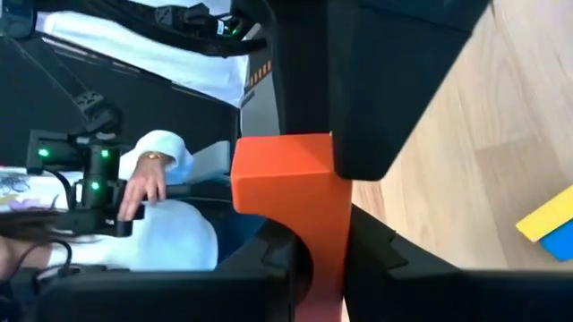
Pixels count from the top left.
<question>Which of the spot at (192, 94) and the spot at (551, 106) is at the front, depth-wise?</question>
<answer>spot at (551, 106)</answer>
<question>Which of the spot at (259, 107) and the spot at (431, 171) is at the front, depth-wise?</question>
<answer>spot at (431, 171)</answer>
<question>Which of the spot at (243, 71) and the spot at (185, 82) is at the front, depth-wise?</question>
<answer>spot at (185, 82)</answer>
<question>Looking at this photo, what's the depth of the spot at (508, 55), in m? Leave out the unit.</question>
<answer>0.23</answer>
<question>how far is it the spot at (508, 55) to the spot at (192, 94)
Answer in m. Leave out the unit.</question>
<answer>2.32</answer>
